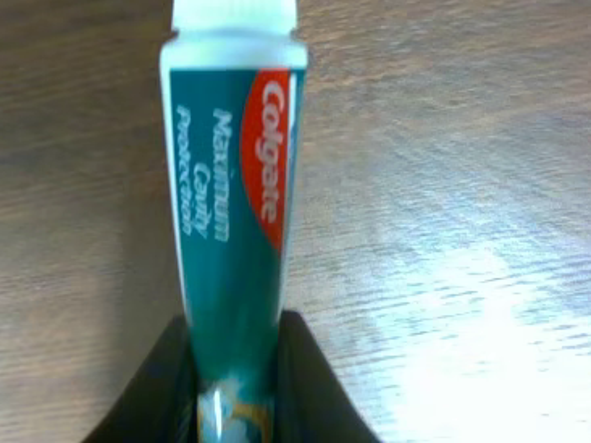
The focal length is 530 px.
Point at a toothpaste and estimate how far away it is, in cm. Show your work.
Location: (234, 62)
Endpoints: (170, 165), (293, 165)
Apparent size = 293 − 170 = 123 px
Actual size ≈ 1.7 cm
Depth = focal length × actual size ÷ apparent size = 530 × 1.7 ÷ 123 = 7.3 cm
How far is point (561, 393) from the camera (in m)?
0.123
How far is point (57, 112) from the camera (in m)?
0.114
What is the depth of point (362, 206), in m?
0.115
